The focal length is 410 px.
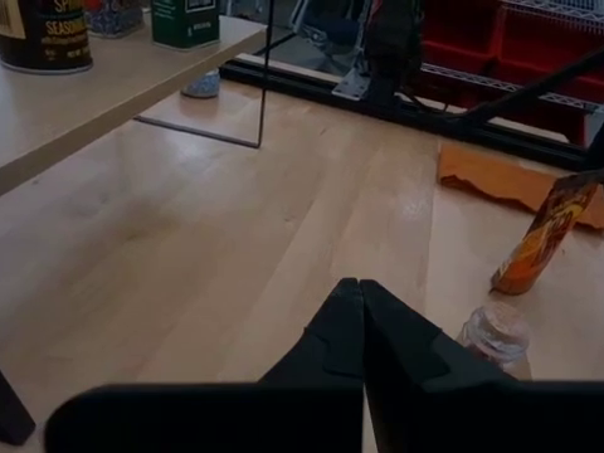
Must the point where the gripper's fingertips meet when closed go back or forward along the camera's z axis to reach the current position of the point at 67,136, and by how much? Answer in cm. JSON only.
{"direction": "forward", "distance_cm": 8.0}

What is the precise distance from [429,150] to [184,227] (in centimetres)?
38.2

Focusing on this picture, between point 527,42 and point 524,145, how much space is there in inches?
60.62

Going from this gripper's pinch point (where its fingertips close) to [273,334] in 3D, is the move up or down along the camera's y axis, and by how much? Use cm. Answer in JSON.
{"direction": "down", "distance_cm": 5.6}

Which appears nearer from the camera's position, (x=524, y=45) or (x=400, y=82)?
(x=400, y=82)

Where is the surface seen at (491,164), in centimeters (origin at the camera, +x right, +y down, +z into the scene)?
(26.8, -8.8, 56.1)

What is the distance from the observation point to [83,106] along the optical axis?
0.210 metres

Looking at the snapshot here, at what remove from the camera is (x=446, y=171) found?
1.712ft

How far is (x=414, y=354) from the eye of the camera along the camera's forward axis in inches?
2.58

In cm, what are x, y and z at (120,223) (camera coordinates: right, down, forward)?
(-15.9, -0.3, 36.5)

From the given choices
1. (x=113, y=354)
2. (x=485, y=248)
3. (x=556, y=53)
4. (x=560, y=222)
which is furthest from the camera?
(x=556, y=53)

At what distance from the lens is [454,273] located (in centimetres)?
37.0

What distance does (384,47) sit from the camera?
60.8 cm

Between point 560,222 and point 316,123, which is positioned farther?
point 316,123

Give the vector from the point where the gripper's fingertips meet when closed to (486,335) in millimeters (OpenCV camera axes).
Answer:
(99, 48, 138)

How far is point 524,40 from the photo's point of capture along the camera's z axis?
70.91 inches

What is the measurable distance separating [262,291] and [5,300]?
0.173m

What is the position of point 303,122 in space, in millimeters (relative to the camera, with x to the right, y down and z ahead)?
(3, -153, 602)

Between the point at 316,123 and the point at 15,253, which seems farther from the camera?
the point at 316,123

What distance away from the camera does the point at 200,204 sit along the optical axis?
15.97 inches

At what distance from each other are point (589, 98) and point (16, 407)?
2192 millimetres

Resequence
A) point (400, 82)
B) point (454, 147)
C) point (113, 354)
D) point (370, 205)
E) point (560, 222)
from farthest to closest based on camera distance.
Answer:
point (400, 82)
point (454, 147)
point (370, 205)
point (560, 222)
point (113, 354)

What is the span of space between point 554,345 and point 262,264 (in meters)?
0.245

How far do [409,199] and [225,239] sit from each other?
0.727 feet

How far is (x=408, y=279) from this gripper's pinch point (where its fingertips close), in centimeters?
25.9

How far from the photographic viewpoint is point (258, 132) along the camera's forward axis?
1.830 feet

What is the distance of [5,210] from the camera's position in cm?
35.8
